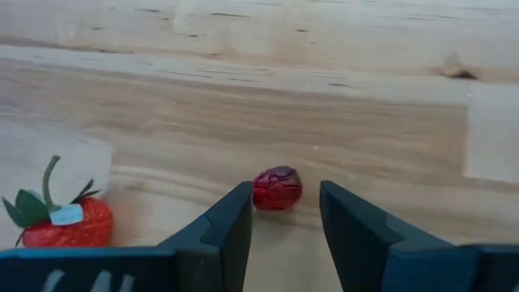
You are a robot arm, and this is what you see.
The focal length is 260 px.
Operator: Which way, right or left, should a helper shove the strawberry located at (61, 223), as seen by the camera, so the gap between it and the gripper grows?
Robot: left
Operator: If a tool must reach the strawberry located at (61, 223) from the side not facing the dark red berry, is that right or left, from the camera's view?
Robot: left
